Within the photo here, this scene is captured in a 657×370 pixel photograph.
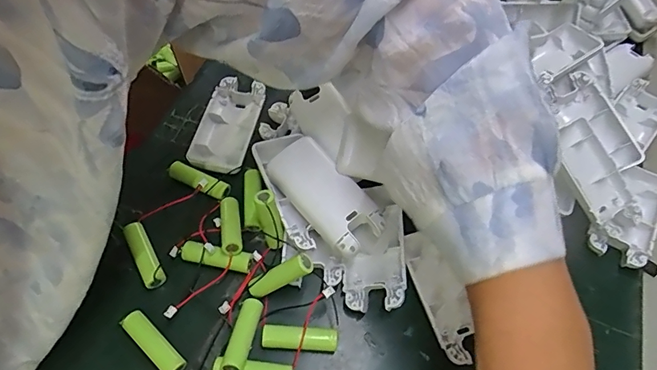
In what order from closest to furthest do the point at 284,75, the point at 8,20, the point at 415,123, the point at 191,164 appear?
the point at 8,20, the point at 415,123, the point at 284,75, the point at 191,164

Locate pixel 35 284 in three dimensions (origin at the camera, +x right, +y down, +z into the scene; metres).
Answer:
(-0.156, 0.053, 0.237)

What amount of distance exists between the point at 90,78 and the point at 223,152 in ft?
0.65

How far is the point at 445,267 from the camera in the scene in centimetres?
33.2

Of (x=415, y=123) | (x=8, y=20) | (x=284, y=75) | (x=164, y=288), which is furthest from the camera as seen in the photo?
(x=164, y=288)

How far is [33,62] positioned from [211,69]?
0.24 m

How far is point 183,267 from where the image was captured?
0.32 m

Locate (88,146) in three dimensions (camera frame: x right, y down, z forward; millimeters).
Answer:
(-105, -17, 195)

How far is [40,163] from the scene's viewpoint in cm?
21.1

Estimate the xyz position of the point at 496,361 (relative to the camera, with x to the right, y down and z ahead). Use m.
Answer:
(0.071, 0.075, 0.187)

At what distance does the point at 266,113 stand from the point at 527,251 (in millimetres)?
257

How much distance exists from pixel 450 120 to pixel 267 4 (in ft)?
0.33

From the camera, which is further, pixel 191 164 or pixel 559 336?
pixel 191 164

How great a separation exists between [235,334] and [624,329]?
0.905 feet

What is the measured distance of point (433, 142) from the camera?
0.687 feet

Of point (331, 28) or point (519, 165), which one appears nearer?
point (519, 165)

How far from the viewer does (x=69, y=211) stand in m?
0.22

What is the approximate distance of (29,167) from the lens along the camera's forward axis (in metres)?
0.21

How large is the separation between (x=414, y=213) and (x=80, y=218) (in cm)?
16.7

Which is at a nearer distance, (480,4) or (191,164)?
(480,4)

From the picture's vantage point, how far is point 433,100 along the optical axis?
0.686 feet

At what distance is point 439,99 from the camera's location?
208mm

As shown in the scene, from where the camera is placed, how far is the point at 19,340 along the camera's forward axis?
24.0cm
